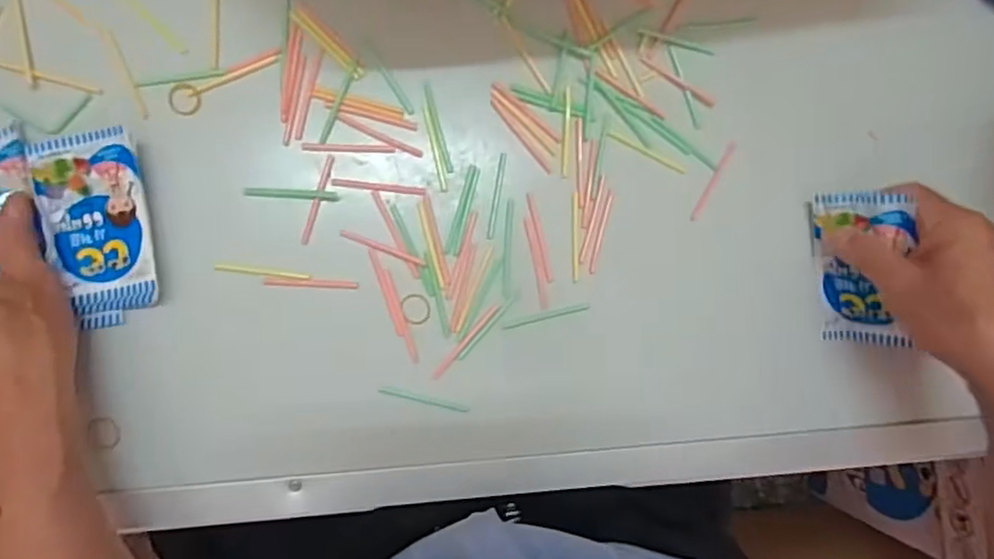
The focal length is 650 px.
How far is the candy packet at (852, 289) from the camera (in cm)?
43.6
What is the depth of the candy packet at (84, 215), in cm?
40.0
